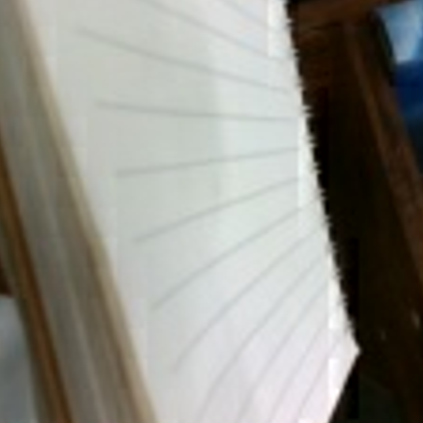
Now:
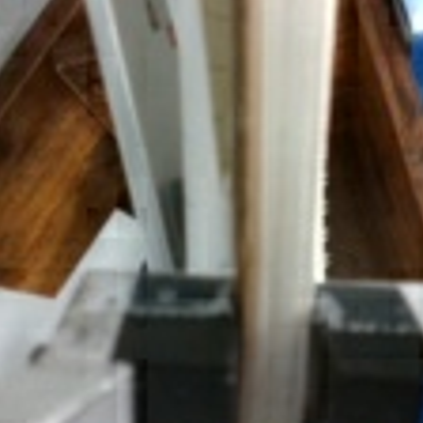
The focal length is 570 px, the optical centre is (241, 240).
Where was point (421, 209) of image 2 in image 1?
[402, 225]
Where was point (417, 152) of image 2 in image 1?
[399, 173]
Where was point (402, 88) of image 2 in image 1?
[386, 113]
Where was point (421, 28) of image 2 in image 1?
[405, 58]
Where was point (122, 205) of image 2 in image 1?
hidden
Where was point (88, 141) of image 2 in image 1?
hidden
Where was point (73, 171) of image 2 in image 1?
hidden
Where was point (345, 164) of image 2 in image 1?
[333, 182]
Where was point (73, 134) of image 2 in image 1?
hidden
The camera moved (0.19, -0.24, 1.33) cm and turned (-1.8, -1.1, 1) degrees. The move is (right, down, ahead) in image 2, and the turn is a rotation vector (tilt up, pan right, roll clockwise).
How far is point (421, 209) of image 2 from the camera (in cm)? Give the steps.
In image 1: (402, 225)
Lens distortion: small
Corrected for the turn = (402, 225) rotated by (1.8, 1.1, -1) degrees = (414, 204)
Shift in x = 414 - 421 = -7 px, too small to triangulate
Depth ≈ 20.7 cm
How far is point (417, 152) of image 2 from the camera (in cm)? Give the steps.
In image 1: (399, 173)
Lens distortion: small
Corrected for the turn = (399, 173) rotated by (1.8, 1.1, -1) degrees = (410, 151)
Shift in x = 410 - 417 = -7 px, too small to triangulate
Depth ≈ 21.3 cm
